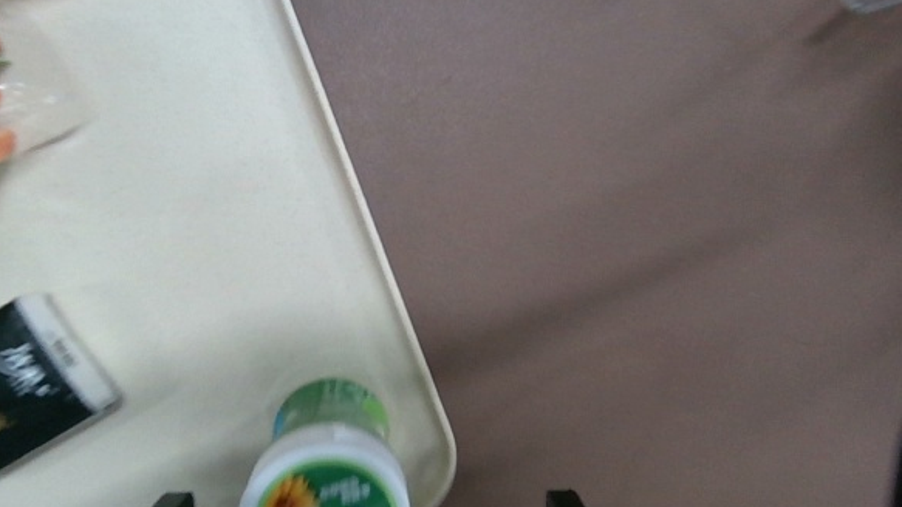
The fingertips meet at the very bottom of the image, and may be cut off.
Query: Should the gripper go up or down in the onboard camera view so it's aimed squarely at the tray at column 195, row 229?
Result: up
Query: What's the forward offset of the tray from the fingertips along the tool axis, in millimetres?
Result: 105
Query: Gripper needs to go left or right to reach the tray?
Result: left
